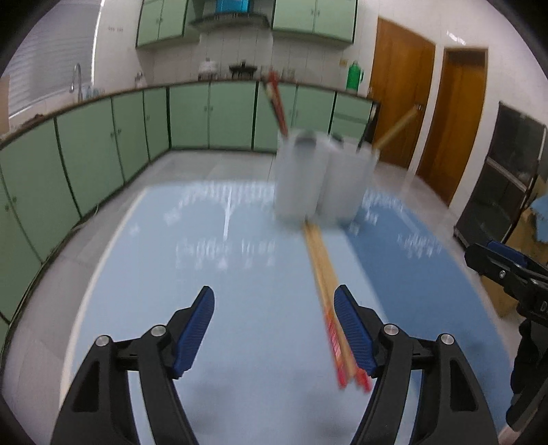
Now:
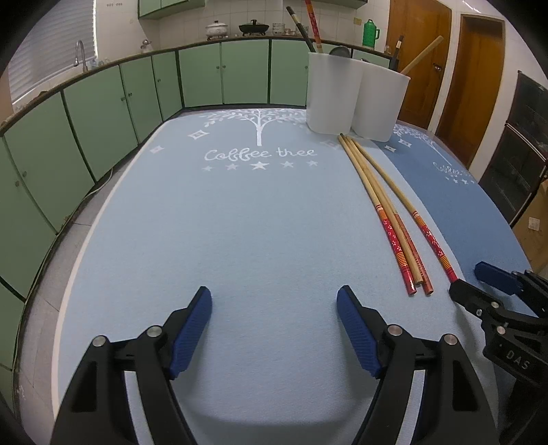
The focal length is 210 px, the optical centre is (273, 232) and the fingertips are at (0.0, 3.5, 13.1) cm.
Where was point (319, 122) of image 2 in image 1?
[284, 206]
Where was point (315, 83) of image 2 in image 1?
[282, 170]
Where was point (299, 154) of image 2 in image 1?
[260, 249]
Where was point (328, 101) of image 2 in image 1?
[293, 187]
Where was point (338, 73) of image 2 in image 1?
[303, 162]
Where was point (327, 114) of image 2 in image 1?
[292, 199]
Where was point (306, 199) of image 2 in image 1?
[259, 305]
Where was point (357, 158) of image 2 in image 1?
[315, 251]
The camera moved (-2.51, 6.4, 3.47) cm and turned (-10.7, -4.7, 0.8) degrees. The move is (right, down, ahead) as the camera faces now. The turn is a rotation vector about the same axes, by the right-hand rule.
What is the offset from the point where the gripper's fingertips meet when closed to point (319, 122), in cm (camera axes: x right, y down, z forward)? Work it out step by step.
In image 1: (284, 206)
Lens distortion: too large to triangulate
Depth ~ 27.0 cm
Right of the camera ~ 6.6 cm
Down from the camera ~ -16.1 cm
From the fingertips = (right, down, depth) - fingertips = (6.6, -16.1, 27.0) - (0.0, 3.5, 13.1) = (6.6, -19.6, 13.9) cm
Would the fingertips close on that exact spot? no
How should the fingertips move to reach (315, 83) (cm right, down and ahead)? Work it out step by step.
In image 1: (282, 170)
Lens distortion: too large to triangulate
Depth ~ 22.9 cm
Right of the camera ~ 5.6 cm
Down from the camera ~ -20.2 cm
From the fingertips = (right, down, depth) - fingertips = (5.6, -20.2, 22.9) - (0.0, 3.5, 13.1) = (5.6, -23.7, 9.8) cm
Would the fingertips close on that exact spot? no
